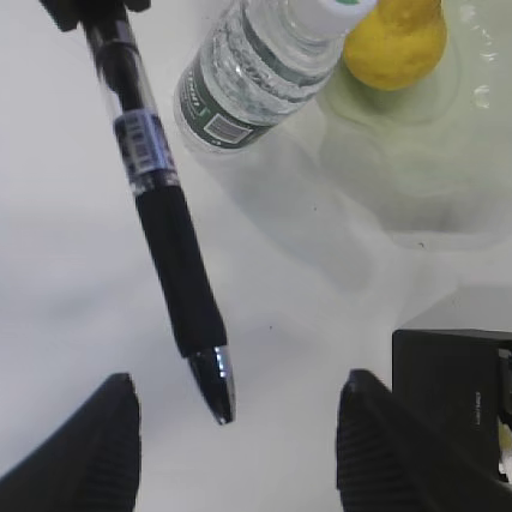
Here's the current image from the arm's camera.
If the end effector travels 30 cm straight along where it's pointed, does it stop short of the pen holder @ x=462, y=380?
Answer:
no
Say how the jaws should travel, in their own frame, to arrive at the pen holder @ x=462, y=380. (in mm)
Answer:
right by 133 mm, then down by 129 mm, then forward by 180 mm
